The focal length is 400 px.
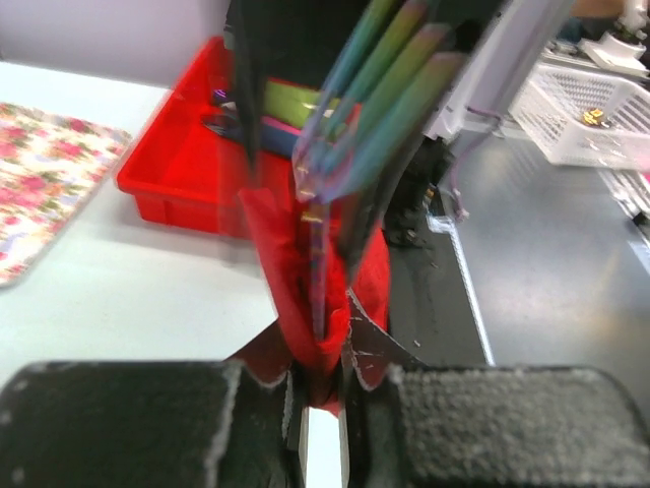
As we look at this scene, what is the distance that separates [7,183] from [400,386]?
0.66 metres

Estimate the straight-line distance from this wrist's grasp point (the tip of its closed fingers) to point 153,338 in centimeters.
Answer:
34.5

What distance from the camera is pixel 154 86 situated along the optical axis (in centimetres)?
72.9

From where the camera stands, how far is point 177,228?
0.53m

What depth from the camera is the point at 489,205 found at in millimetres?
683

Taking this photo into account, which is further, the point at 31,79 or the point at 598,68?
the point at 598,68

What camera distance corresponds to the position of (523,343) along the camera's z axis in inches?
20.13

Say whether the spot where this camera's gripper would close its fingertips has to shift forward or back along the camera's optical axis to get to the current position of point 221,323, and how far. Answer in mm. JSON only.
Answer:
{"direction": "forward", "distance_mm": 304}

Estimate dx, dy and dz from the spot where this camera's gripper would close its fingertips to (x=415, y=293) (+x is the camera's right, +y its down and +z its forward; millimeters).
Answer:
(118, 44, 379)

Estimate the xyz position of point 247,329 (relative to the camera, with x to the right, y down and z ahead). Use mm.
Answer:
(-93, 95, 454)

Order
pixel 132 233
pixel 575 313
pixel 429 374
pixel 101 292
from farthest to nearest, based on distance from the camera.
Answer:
pixel 575 313 > pixel 132 233 > pixel 101 292 > pixel 429 374

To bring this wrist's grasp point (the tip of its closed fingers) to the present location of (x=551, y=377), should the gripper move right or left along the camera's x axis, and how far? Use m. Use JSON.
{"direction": "right", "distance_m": 0.021}

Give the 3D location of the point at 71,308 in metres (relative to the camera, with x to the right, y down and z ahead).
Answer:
(-0.282, 0.068, 0.431)

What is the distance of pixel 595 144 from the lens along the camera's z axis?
76.3 cm

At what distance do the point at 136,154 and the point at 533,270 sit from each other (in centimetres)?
58.4

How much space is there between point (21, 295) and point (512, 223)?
2.276 ft

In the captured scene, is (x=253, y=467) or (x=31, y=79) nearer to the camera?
(x=253, y=467)

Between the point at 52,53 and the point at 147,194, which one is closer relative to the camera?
the point at 147,194

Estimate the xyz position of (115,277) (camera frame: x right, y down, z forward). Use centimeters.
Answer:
(-25.1, 3.6, 46.5)

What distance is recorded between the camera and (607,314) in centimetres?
57.2

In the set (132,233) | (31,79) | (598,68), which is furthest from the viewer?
(598,68)

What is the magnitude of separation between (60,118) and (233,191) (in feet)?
0.99

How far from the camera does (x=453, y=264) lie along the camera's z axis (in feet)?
1.88

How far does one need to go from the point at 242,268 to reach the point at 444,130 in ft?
1.04

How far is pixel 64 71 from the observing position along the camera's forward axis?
707 mm

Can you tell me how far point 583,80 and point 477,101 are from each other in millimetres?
307

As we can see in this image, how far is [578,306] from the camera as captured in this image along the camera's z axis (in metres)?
0.57
